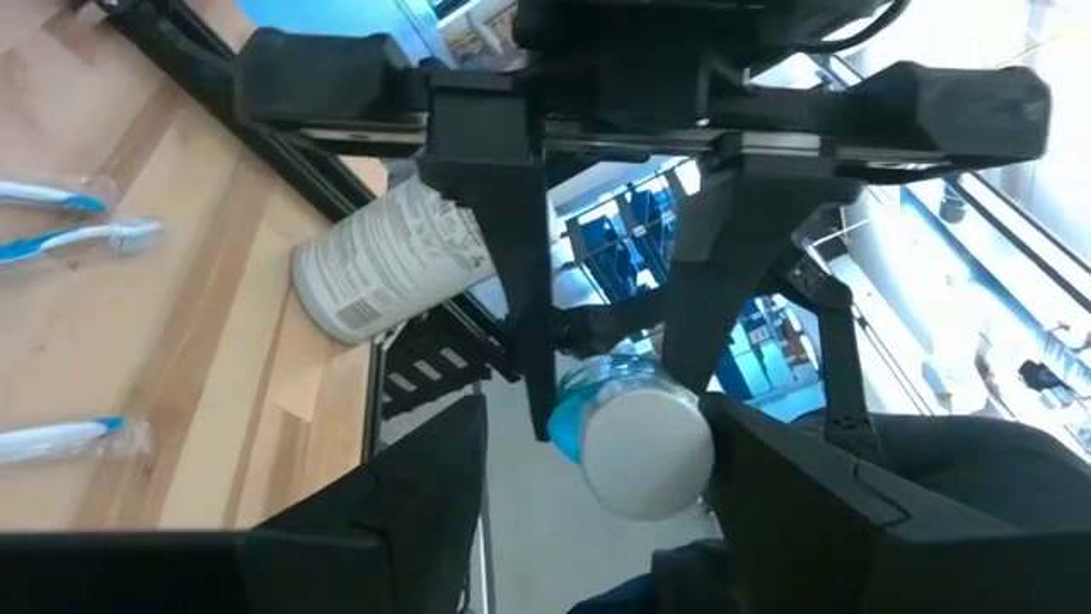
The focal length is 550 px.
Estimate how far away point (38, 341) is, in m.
0.275
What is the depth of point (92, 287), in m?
0.312
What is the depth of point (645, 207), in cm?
457.5
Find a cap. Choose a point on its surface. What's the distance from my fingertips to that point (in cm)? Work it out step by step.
Where the fingertips would meet: at (600, 409), depth ≈ 11.0 cm
Cap: at (645, 452), depth ≈ 9.5 cm
Ahead = object depth - fingertip depth = 9.5 - 11.0 = -1.5 cm
Right of the fingertips ≈ 0.6 cm
Down from the fingertips ≈ 0.5 cm
Straight-line distance = sqrt(ahead^2 + right^2 + down^2) = sqrt((-1.5)^2 + 0.6^2 + 0.5^2) = 1.7 cm
